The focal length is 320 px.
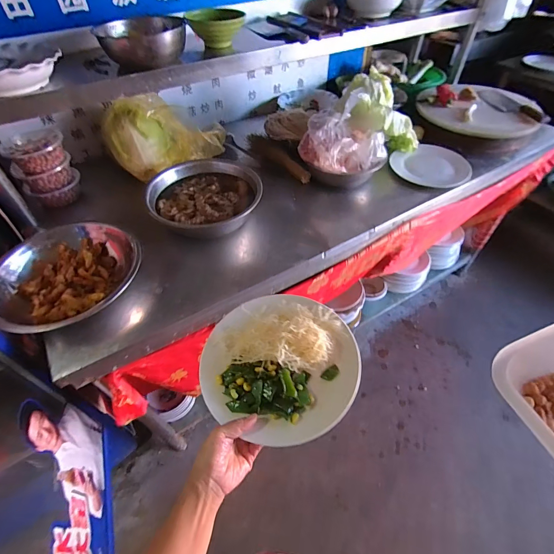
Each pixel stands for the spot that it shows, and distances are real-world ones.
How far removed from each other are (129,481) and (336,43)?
2.005 metres

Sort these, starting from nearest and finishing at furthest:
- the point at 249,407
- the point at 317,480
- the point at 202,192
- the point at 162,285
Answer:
the point at 249,407
the point at 162,285
the point at 202,192
the point at 317,480

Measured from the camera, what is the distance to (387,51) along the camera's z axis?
5.543 ft

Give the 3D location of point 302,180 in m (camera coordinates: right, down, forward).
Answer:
(0.081, -0.308, 1.030)

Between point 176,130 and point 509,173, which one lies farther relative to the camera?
point 509,173

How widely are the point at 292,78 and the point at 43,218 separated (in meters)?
1.134

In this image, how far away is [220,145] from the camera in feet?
3.426

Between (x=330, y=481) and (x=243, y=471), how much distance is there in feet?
3.115

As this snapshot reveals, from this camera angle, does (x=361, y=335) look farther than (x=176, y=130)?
Yes

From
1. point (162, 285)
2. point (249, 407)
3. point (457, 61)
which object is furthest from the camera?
point (457, 61)

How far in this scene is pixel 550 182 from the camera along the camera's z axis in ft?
7.007

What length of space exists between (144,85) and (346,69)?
1.100 meters

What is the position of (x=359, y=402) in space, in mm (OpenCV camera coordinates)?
(362, 558, 1384)

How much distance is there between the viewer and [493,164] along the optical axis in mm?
1098

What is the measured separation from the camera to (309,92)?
1.446 metres

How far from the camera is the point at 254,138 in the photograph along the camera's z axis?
1.172 m

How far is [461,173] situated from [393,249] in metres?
0.330

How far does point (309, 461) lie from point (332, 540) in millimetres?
249

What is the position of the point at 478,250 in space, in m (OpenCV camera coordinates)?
(1.122, -0.142, 1.787)

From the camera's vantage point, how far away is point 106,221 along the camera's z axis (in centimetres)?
108.3

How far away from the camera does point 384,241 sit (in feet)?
3.143

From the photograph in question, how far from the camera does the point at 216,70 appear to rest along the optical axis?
918 millimetres

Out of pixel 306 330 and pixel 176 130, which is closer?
pixel 306 330
